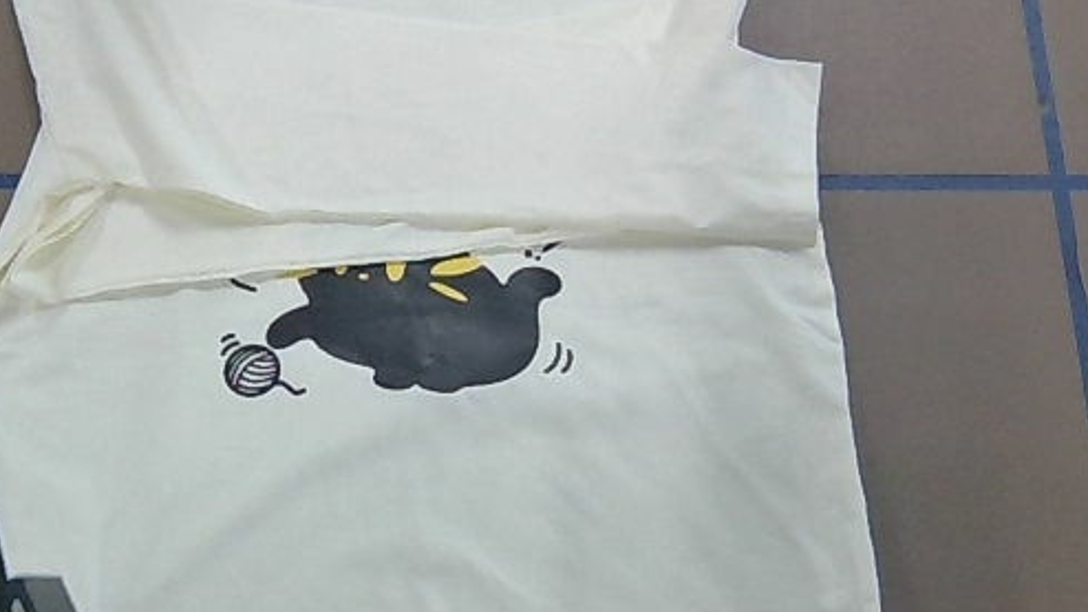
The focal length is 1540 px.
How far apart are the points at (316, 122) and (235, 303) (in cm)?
12.1
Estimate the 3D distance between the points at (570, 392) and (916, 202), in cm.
23.9
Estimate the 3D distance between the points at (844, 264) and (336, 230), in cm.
29.3
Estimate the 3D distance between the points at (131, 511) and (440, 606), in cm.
17.3
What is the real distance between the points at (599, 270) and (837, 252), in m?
0.140
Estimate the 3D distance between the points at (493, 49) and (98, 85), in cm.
23.5
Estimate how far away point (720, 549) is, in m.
0.822
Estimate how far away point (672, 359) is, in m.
0.860
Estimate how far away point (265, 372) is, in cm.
85.6
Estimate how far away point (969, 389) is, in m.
0.860
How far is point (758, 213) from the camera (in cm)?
87.7
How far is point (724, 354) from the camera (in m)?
0.857
